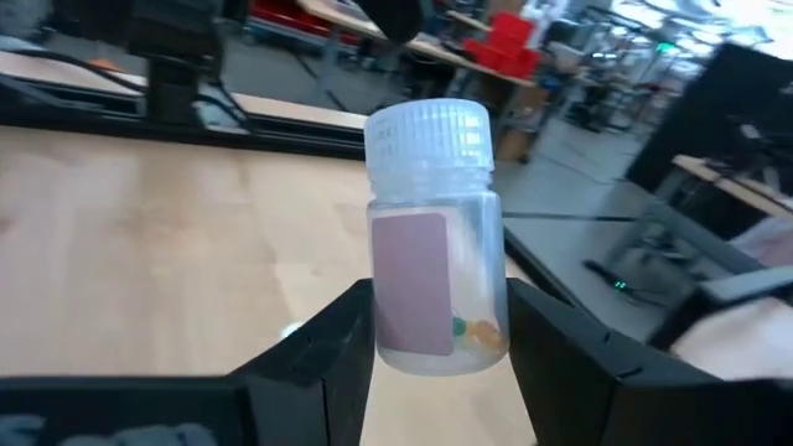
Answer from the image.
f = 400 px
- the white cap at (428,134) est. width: 1.6 cm.
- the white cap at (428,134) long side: 3.1 cm.
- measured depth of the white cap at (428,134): 9.1 cm.
